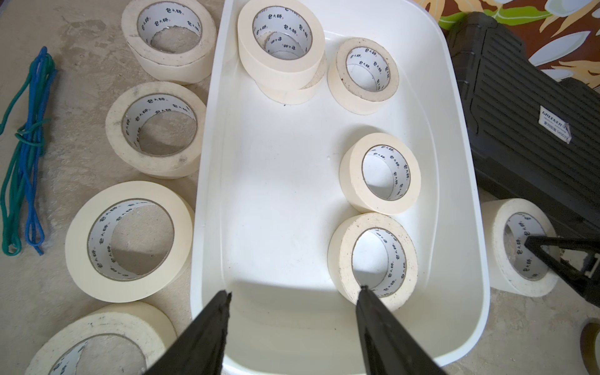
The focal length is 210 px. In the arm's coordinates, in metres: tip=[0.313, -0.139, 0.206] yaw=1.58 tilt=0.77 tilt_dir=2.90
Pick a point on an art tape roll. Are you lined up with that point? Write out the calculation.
Art tape roll: pixel (103, 279)
Where the gripper would land, going straight down: (263, 266)
Gap right in the picture: about -0.160 m
Gap up in the picture: about -0.006 m
Picture right, in the arm's axes = (cos(yaw), sin(yaw)) = (cos(1.58), sin(1.58)) = (-0.009, 1.000)
Picture up, in the arm's axes = (-sin(yaw), cos(yaw)) = (-1.000, -0.009)
Move = gap right * picture right + gap up * picture up = -0.160 * (-0.009, 1.000) + (-0.006) * (-1.000, -0.009) = (0.007, -0.160) m
Goal = tip + move = (0.313, -0.139) + (0.007, -0.160) = (0.320, -0.299) m
Distance to move = sqrt(0.007^2 + (-0.160)^2) = 0.160 m
Lined up (within 0.02 m)? 0.160 >= 0.02, so no
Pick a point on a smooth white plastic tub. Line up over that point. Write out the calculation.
Smooth white plastic tub: pixel (272, 205)
Where the gripper would land, going straight down: (263, 266)
Gap right in the picture: about 0.009 m
Gap up in the picture: about 0.076 m
Picture right, in the arm's axes = (cos(yaw), sin(yaw)) = (cos(1.58), sin(1.58)) = (-0.009, 1.000)
Picture up, in the arm's axes = (-sin(yaw), cos(yaw)) = (-1.000, -0.009)
Move = gap right * picture right + gap up * picture up = 0.009 * (-0.009, 1.000) + 0.076 * (-1.000, -0.009) = (-0.076, 0.008) m
Goal = tip + move = (0.313, -0.139) + (-0.076, 0.008) = (0.237, -0.131) m
Distance to move = sqrt((-0.076)^2 + 0.008^2) = 0.076 m
Lined up before moving (within 0.02 m)? 0.076 >= 0.02, so no
